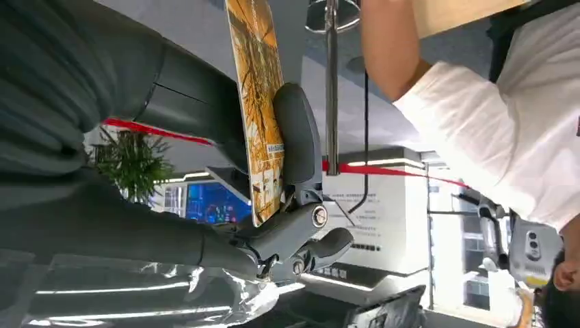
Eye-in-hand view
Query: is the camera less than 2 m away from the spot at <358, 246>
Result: No.
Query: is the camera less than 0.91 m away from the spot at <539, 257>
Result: No.
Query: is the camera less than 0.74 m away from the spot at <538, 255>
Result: No.
